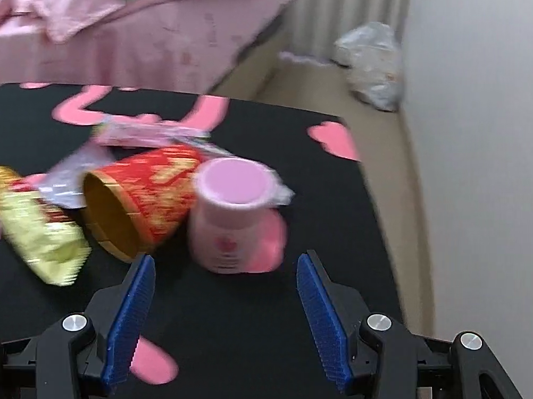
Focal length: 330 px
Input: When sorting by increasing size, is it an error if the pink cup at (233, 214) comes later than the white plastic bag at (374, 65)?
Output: yes
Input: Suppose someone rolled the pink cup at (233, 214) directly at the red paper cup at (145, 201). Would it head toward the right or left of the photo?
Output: left
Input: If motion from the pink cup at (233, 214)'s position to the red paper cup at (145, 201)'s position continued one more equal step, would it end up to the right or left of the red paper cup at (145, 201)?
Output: left
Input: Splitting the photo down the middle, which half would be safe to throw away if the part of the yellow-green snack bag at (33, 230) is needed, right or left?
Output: right
